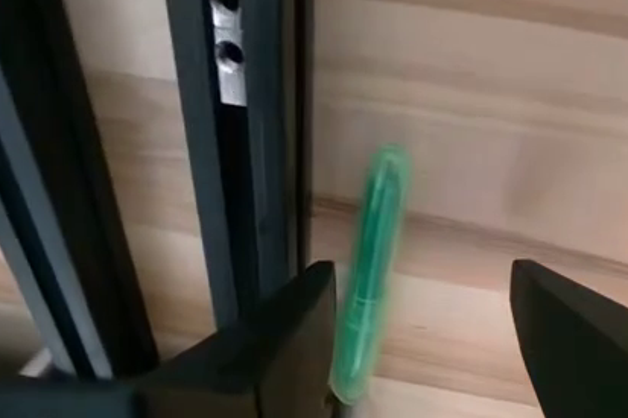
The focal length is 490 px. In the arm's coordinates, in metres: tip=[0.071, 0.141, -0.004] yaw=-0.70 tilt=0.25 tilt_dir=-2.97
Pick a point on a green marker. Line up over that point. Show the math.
Green marker: pixel (365, 275)
Where the gripper would land: (434, 240)
Error right in the image ≈ -0.017 m
Error up in the image ≈ -0.006 m
Image right, in the arm's axes = (cos(yaw), sin(yaw)) = (cos(-0.70), sin(-0.70)) = (0.765, -0.644)
Image up, in the arm's axes = (-sin(yaw), cos(yaw)) = (0.644, 0.765)
Move = error right × image right + error up × image up = -0.017 × (0.765, -0.644) + (-0.006) × (0.644, 0.765) = (-0.017, 0.006) m
Goal = tip + move = (0.071, 0.141) + (-0.017, 0.006) = (0.054, 0.147) m
Distance to move = √((-0.017)² + 0.006²) = 0.018 m
Lined up before the move (within 0.02 m)? 0.018 < 0.02, so yes
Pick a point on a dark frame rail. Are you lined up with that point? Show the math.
Dark frame rail: pixel (248, 136)
Where the gripper would land: (434, 240)
Error right in the image ≈ -0.038 m
Error up in the image ≈ 0.034 m
Image right, in the arm's axes = (cos(yaw), sin(yaw)) = (cos(-0.70), sin(-0.70)) = (0.765, -0.644)
Image up, in the arm's axes = (-sin(yaw), cos(yaw)) = (0.644, 0.765)
Move = error right × image right + error up × image up = -0.038 × (0.765, -0.644) + 0.034 × (0.644, 0.765) = (-0.007, 0.050) m
Goal = tip + move = (0.071, 0.141) + (-0.007, 0.050) = (0.064, 0.191) m
Distance to move = √((-0.007)² + 0.050²) = 0.050 m
Lined up (within 0.02 m)? 0.050 ≥ 0.02, so no
